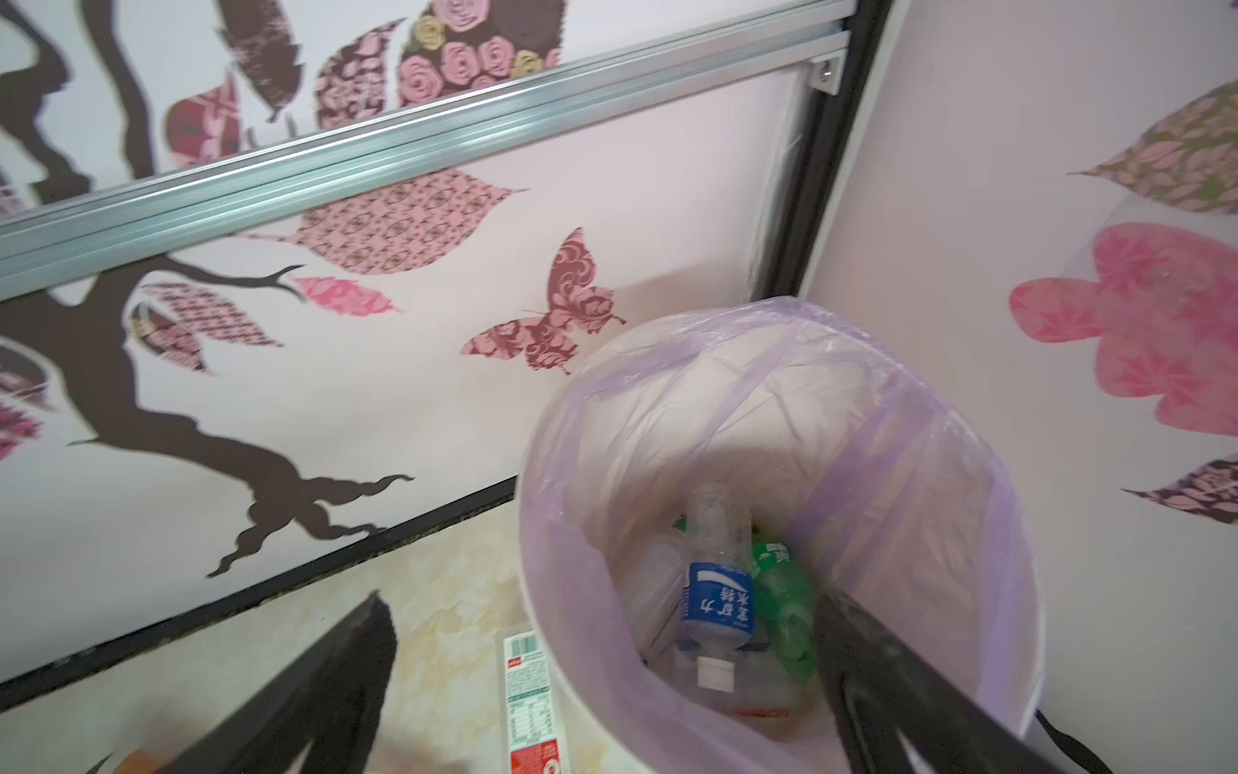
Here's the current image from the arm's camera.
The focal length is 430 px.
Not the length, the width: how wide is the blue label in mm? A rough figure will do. It's about 56 mm across.
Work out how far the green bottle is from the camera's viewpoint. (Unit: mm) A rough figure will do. I'd say 385 mm.
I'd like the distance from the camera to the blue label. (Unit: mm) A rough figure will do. That's 380 mm.
